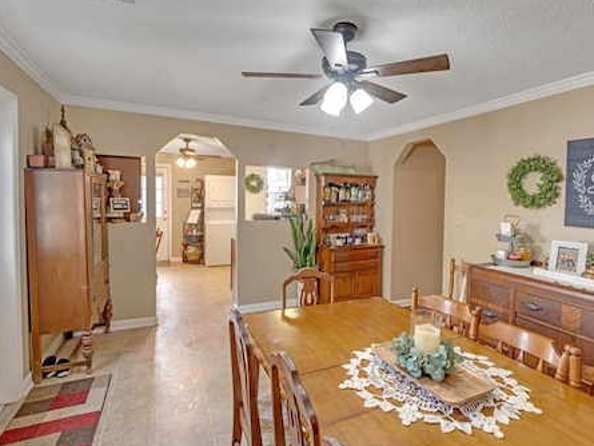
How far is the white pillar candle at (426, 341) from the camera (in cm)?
133.6
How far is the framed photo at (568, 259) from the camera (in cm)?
257.8
